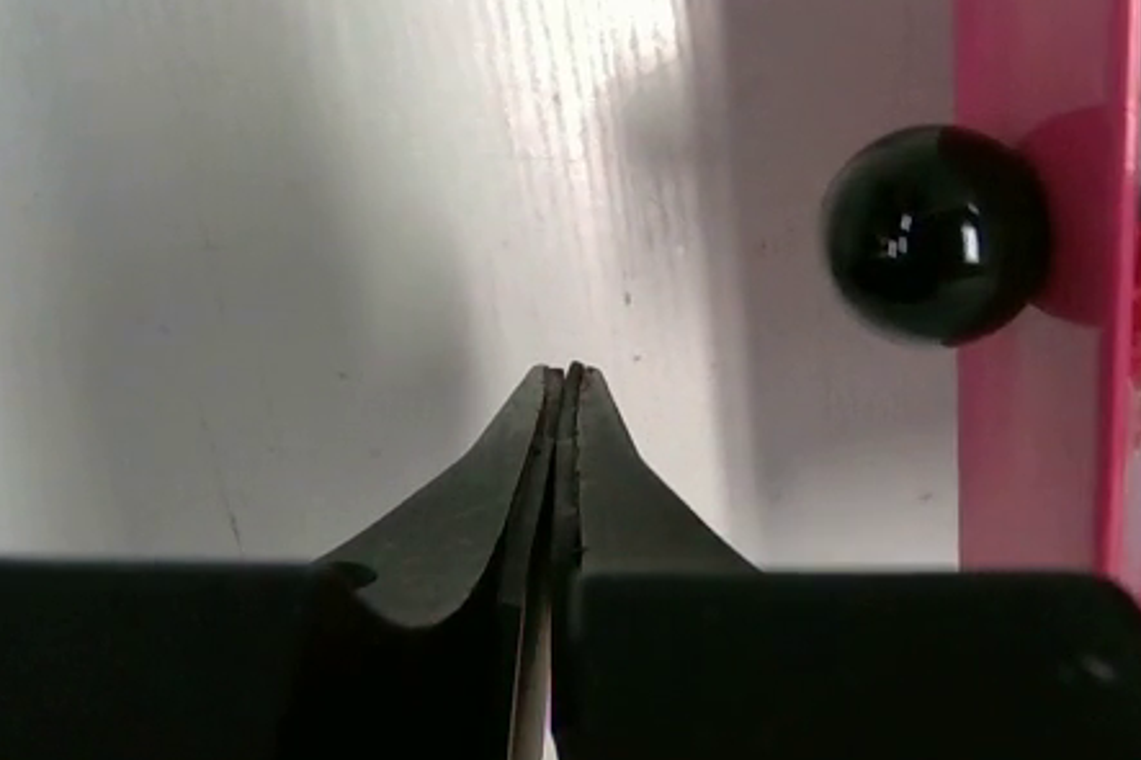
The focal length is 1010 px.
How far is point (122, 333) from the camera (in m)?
0.201
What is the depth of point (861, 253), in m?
0.137
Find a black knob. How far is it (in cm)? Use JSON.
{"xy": [936, 212], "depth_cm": 13.0}
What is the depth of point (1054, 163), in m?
0.128
